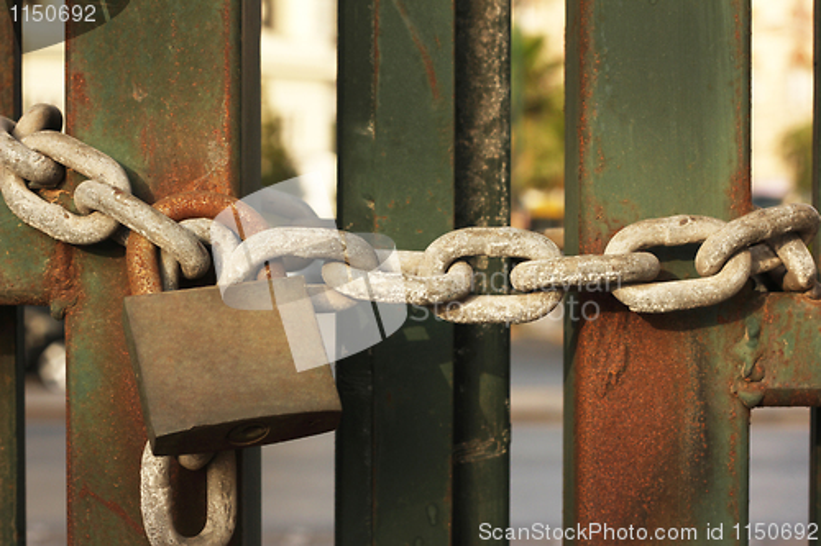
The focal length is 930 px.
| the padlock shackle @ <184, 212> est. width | 4.2cm |
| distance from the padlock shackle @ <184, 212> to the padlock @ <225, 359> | 5.2cm |
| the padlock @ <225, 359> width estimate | 6.4cm |
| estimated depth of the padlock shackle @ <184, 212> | 29.4cm |
